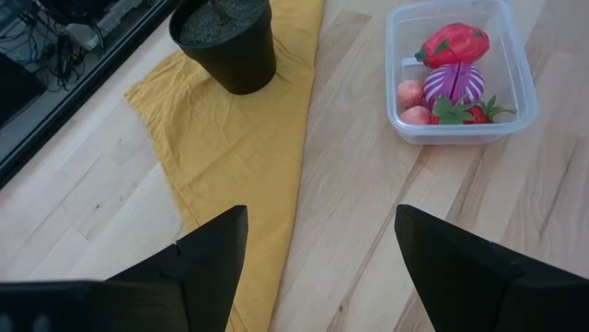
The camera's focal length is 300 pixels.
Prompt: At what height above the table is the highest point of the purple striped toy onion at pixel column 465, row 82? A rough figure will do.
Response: about 4 cm

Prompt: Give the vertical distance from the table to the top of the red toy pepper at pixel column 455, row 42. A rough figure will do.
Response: about 5 cm

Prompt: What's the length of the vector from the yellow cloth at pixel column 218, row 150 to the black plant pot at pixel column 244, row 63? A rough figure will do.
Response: about 11 cm

